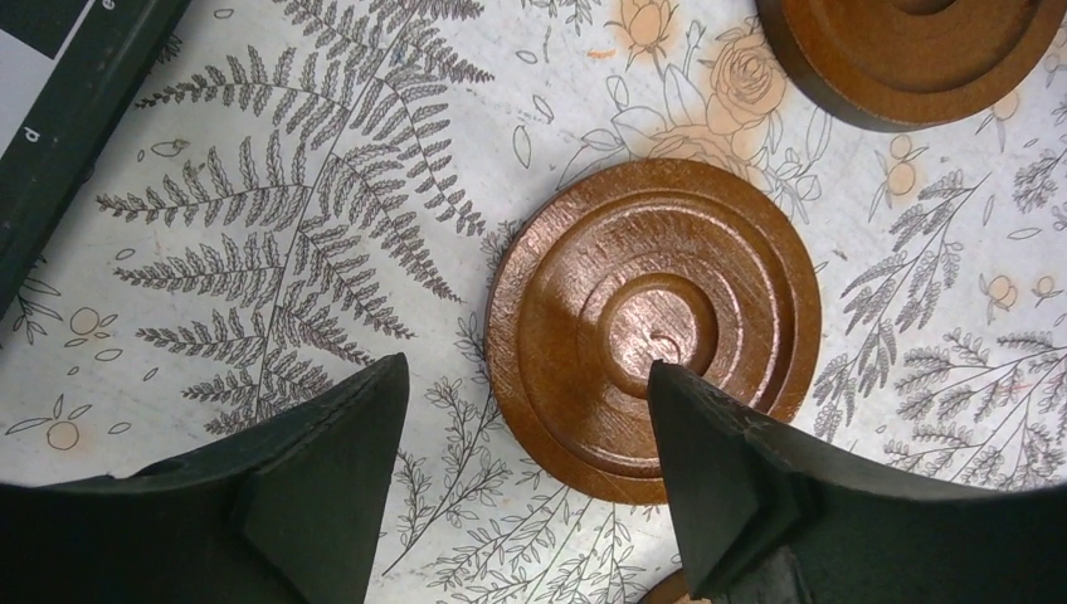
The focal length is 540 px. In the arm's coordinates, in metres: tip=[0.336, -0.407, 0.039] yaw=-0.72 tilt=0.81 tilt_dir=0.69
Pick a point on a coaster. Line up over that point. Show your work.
Coaster: at (657, 269)
Spot straight below the gripper: (519, 364)
Error right in the image ≈ 0.042 m
Error up in the image ≈ 0.029 m
Image right, in the arm's axes = (cos(yaw), sin(yaw)) = (cos(-0.72), sin(-0.72)) = (0.752, -0.659)
Image up, in the arm's axes = (-sin(yaw), cos(yaw)) = (0.659, 0.752)
Move = error right · image right + error up · image up = 0.042 · (0.752, -0.659) + 0.029 · (0.659, 0.752) = (0.051, -0.006) m
Goal = tip + move = (0.336, -0.407) + (0.051, -0.006) = (0.387, -0.413) m
Length of the move = √(0.051² + (-0.006)²) = 0.051 m
Already lined up (within 0.02 m)? 0.051 ≥ 0.02, so no
